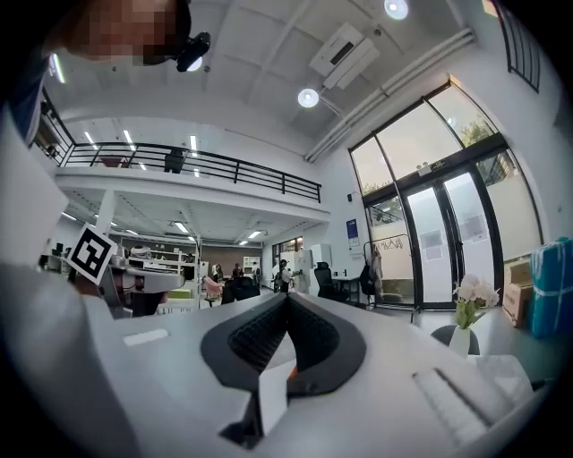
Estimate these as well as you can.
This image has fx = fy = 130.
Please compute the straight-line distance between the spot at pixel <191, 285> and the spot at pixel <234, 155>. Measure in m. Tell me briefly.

Close to 3.10 m.

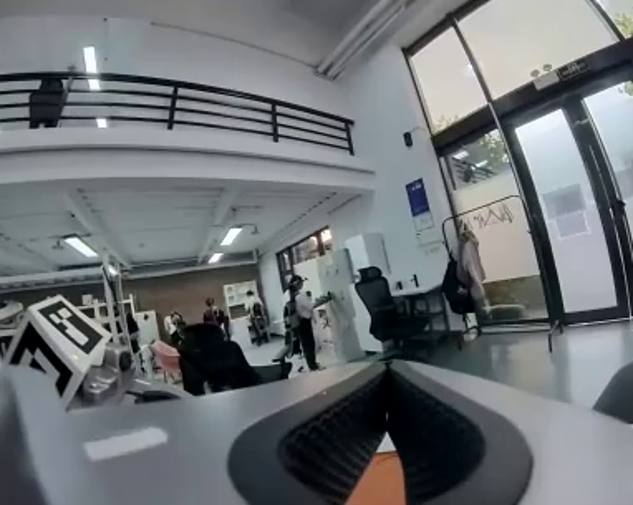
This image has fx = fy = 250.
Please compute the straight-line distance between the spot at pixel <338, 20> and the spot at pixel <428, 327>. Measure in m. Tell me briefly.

Close to 5.04 m.

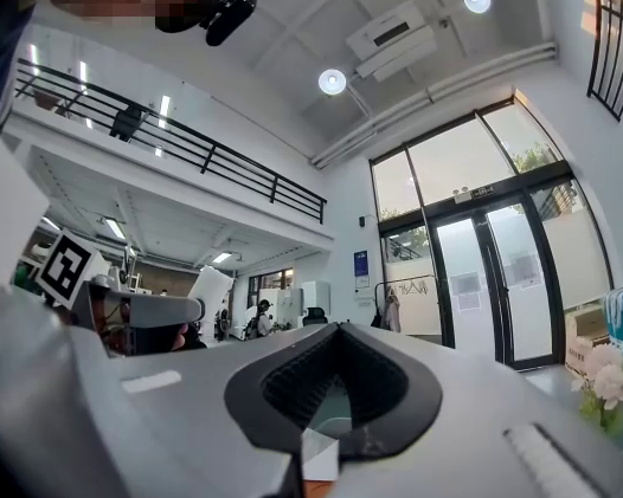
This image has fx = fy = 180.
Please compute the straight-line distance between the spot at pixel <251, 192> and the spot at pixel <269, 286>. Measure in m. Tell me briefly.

Close to 3.26 m.

